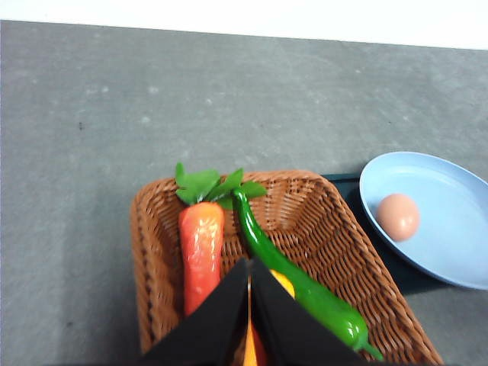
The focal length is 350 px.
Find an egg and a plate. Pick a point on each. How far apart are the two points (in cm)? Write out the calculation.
Egg: at (397, 213), depth ≈ 37.9 cm
Plate: at (447, 247), depth ≈ 40.3 cm
Offset in the image plane ≈ 7.9 cm
Depth offset = 40.3 - 37.9 = 2.4 cm
Total distance = √(offset in the image plane² + depth offset²) = √(7.9² + 2.4²) = 8.3 cm
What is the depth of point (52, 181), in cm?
37.1
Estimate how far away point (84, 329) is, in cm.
27.8
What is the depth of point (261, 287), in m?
0.100
